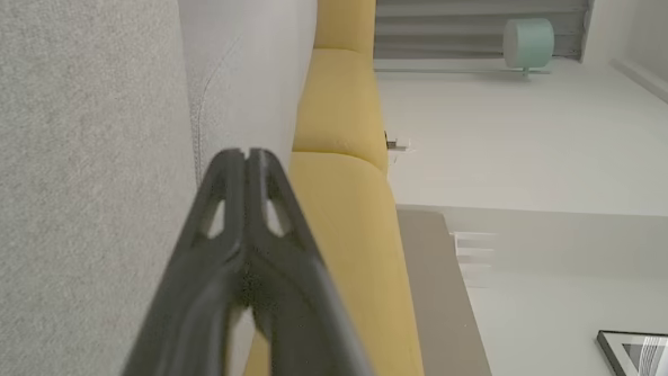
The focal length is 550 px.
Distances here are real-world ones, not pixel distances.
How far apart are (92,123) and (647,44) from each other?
3.76m

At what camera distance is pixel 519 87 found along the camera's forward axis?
3.31 m

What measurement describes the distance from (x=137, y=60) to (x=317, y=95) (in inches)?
76.56

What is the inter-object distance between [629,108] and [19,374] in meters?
3.31

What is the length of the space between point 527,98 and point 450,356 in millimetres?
2050

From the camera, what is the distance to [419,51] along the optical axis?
12.462 feet

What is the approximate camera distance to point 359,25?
2.80 m

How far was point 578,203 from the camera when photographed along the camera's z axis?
2169 millimetres

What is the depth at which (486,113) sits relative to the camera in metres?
2.94

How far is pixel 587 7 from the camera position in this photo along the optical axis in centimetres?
352.6

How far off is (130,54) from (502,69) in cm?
362.1

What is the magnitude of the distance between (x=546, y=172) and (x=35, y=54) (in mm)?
2408

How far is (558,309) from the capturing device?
80.00 inches

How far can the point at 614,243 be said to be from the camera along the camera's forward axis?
85.18 inches

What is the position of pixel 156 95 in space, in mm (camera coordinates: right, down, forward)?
(-105, -55, 310)

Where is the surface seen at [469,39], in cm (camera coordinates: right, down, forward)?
(88.8, -99.3, 375.8)

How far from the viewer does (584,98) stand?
3.19 metres

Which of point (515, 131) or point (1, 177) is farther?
point (515, 131)

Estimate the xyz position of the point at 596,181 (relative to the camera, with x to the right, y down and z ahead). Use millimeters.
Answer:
(1004, -33, 2317)

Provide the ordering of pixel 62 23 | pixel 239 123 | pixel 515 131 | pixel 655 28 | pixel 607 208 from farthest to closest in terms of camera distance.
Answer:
pixel 655 28 → pixel 515 131 → pixel 607 208 → pixel 239 123 → pixel 62 23

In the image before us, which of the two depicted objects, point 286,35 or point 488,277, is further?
point 488,277

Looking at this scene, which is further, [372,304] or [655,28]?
[655,28]

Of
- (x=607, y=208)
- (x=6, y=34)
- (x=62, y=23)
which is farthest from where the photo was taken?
(x=607, y=208)
